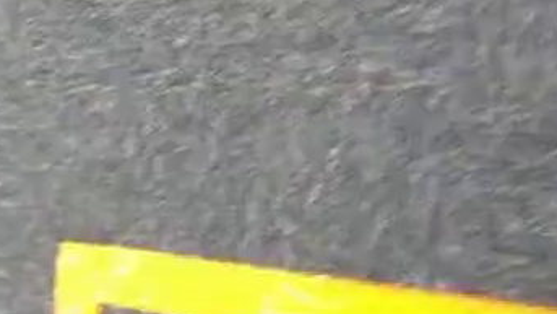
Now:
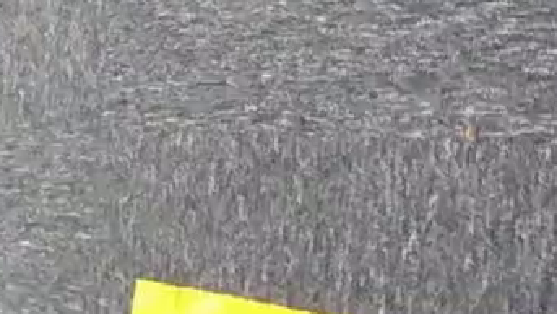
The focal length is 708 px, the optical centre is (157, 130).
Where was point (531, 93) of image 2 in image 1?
[417, 50]
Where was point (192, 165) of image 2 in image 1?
[111, 129]
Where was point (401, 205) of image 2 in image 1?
[306, 158]
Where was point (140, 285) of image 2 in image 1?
[64, 247]
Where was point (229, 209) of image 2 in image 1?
[147, 169]
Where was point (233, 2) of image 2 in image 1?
out of view
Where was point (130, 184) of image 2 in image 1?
[52, 151]
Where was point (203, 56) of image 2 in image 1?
[120, 23]
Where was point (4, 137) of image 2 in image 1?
out of view
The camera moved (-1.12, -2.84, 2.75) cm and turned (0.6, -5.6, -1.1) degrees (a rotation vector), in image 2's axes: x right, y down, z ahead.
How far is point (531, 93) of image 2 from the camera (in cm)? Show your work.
Match in image 1: (417, 50)
Lens distortion: small
Corrected for the turn = (417, 50) rotated by (-0.6, 5.6, 1.1) degrees = (500, 60)
Shift in y = 60 - 93 = -33 px
Pixels from centre = 60 - 130 = -70 px
Depth = (focal length × move down - pixels from centre × move ahead) / shift = (708 × (-2.84) - (-70) × 2.75) / (-33) = (-2010.72 - (-192.5)) / (-33) = -1818.22 / (-33) = 55.1 cm
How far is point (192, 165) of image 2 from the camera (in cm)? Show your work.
Match in image 1: (111, 129)
Lens distortion: small
Corrected for the turn = (111, 129) rotated by (-0.6, 5.6, 1.1) degrees = (180, 136)
Shift in y = 136 - 165 = -29 px
Pixels from centre = 136 - 130 = 6 px
Depth = (focal length × move down - pixels from centre × move ahead) / shift = (708 × (-2.84) - 6 × 2.75) / (-29) = (-2010.72 - 16.5) / (-29) = -2027.22 / (-29) = 69.9 cm
